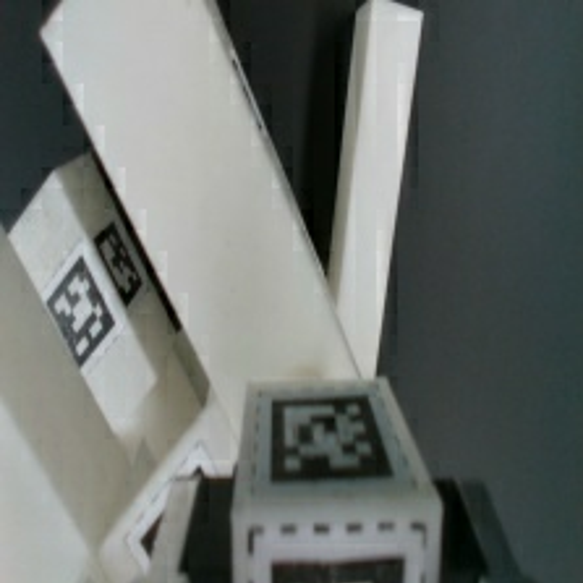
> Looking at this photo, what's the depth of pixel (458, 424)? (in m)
roughly 0.220m
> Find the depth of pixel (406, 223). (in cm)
roughly 20.3cm
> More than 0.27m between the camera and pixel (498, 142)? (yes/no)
no
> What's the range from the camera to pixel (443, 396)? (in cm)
roughly 21.7cm
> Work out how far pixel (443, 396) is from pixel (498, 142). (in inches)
roughly 3.0in
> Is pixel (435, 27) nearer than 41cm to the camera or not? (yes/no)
yes
